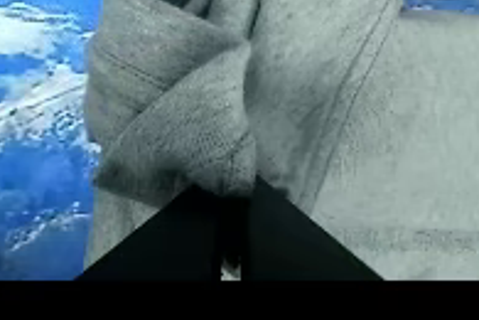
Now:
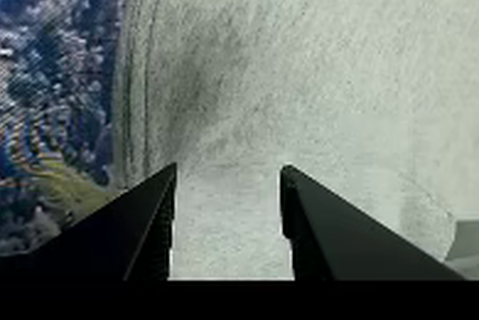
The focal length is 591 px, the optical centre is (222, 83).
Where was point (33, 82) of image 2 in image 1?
out of view
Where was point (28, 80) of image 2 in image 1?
out of view
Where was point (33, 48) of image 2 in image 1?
out of view
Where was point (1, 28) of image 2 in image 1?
out of view
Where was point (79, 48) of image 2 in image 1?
out of view
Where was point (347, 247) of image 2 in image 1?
on the gripper
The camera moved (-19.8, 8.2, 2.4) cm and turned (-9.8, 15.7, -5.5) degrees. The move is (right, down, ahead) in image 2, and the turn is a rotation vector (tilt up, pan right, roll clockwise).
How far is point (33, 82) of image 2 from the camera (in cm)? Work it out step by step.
Match in image 1: out of view, so can't triangulate
Estimated depth ~ 18.0 cm
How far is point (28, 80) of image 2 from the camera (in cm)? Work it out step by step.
Match in image 1: out of view, so can't triangulate
Estimated depth ~ 17.9 cm
